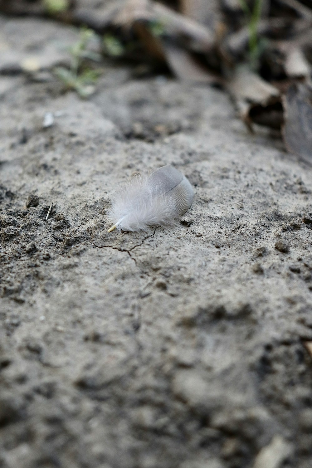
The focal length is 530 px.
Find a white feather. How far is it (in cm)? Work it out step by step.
Pixel: (150, 200)
Endpoints: (110, 218), (189, 183)
Size in the image = sqrt((189 - 110)^2 + (218 - 183)^2) = 86 px
True size ≈ 4.5 cm
Distance from the camera = focal length * true size / size in the image = 530 * 4.5 / 86 = 27.7 cm
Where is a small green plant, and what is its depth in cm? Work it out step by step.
Pixel: (77, 67)
Endpoints: (79, 95), (85, 28)
Size in the image = sqrt((85 - 79)^2 + (95 - 28)^2) = 67 px
True size ≈ 4.8 cm
Distance from the camera = focal length * true size / size in the image = 530 * 4.8 / 67 = 38.0 cm
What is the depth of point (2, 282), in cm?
25.3
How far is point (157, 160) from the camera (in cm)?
31.3
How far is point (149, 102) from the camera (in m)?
0.374
